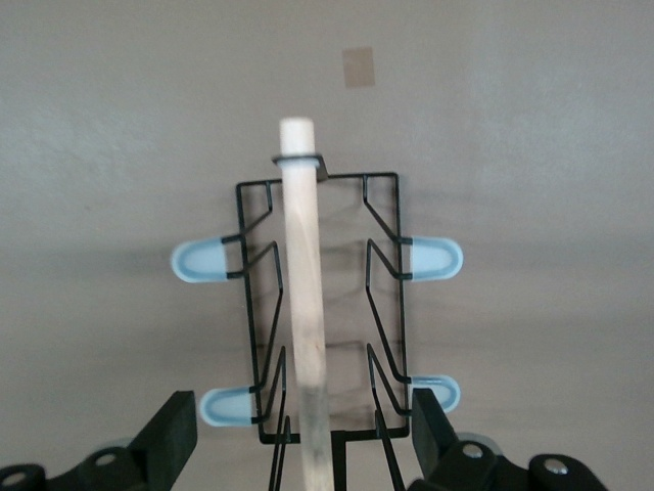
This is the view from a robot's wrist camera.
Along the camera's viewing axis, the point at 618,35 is 301 mm out.
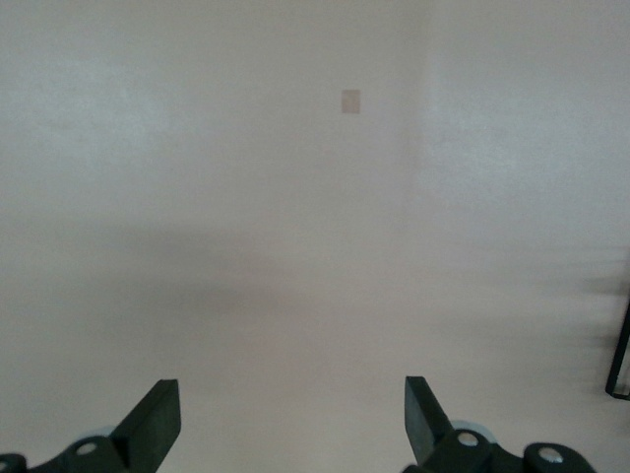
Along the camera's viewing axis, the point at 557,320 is 523 mm out.
